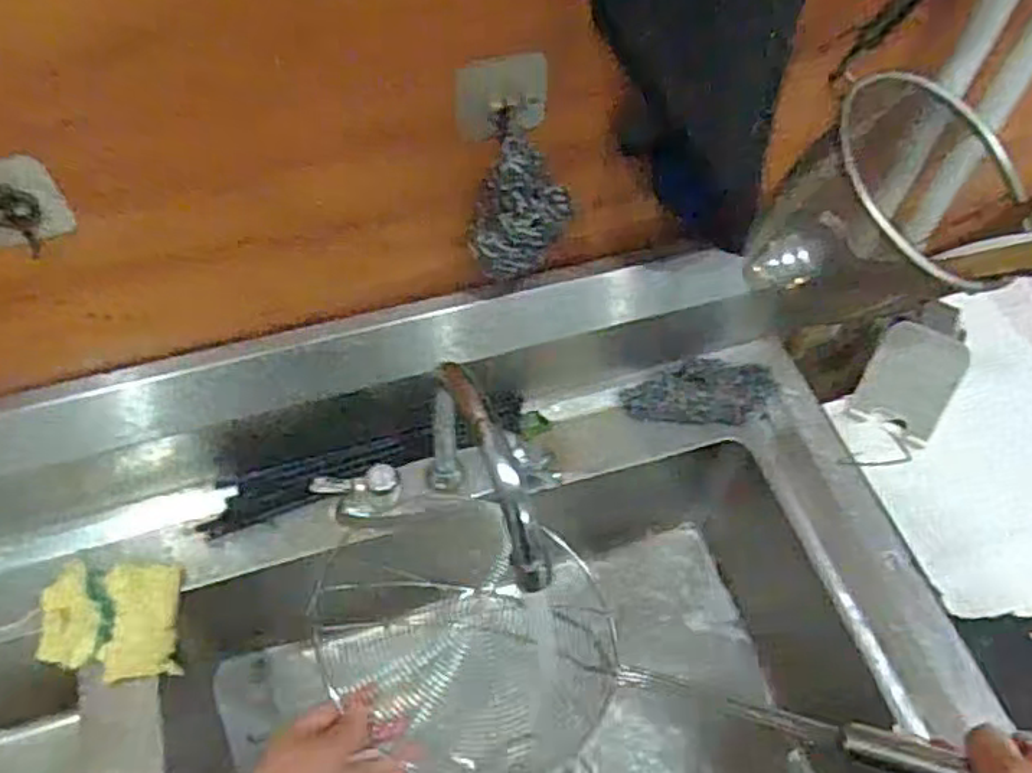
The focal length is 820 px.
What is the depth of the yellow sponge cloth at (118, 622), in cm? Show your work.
Opposite edges: (40, 622), (177, 622)
Actual span ≈ 10.1 cm
Span in the image = 177 − 40 = 137 px
Depth = focal length × actual span / span in the image = 820 × 10.1 / 137 = 60.5 cm
